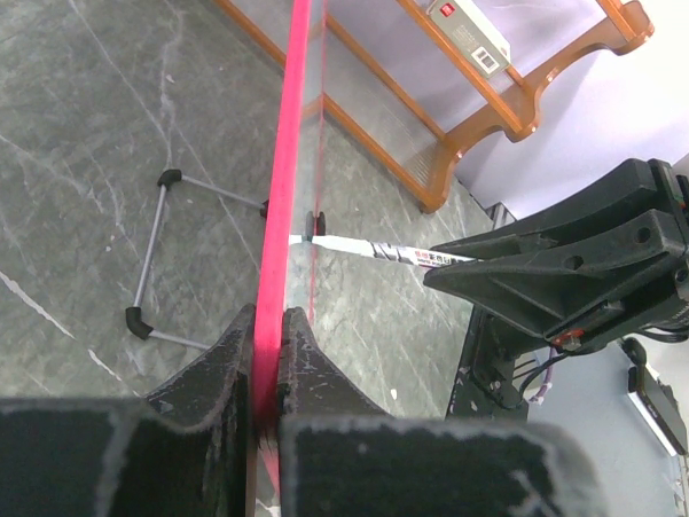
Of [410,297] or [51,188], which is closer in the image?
[51,188]

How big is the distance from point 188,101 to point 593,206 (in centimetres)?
36.9

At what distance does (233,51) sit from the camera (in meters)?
0.554

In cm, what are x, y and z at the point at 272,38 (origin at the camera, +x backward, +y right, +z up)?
(-61.7, -9.2, 27.8)

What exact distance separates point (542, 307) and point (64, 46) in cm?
42.4

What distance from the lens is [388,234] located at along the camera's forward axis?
2.015 ft

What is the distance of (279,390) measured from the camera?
0.087m

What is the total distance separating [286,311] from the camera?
0.439 ft

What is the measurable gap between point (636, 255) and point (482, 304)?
88 mm

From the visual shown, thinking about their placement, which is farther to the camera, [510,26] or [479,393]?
[510,26]

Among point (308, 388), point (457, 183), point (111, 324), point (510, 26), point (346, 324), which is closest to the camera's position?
point (308, 388)

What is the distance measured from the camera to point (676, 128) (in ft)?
2.371

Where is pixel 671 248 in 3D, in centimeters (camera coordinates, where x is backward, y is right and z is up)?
(-23.6, 14.6, 0.5)

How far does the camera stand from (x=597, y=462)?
72.0 centimetres

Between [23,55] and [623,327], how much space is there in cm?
46.1

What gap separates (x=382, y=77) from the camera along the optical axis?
0.710 metres

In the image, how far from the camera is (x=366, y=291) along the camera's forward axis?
1.773 feet

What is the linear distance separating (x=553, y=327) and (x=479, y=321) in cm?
35.7

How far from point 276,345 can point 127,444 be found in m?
0.076

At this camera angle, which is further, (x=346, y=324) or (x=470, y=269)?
(x=346, y=324)

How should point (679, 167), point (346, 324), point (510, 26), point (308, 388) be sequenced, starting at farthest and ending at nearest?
1. point (510, 26)
2. point (346, 324)
3. point (679, 167)
4. point (308, 388)

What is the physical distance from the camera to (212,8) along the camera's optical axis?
1.834 feet

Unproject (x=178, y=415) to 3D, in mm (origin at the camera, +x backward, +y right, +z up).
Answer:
(-71, -25, -23)
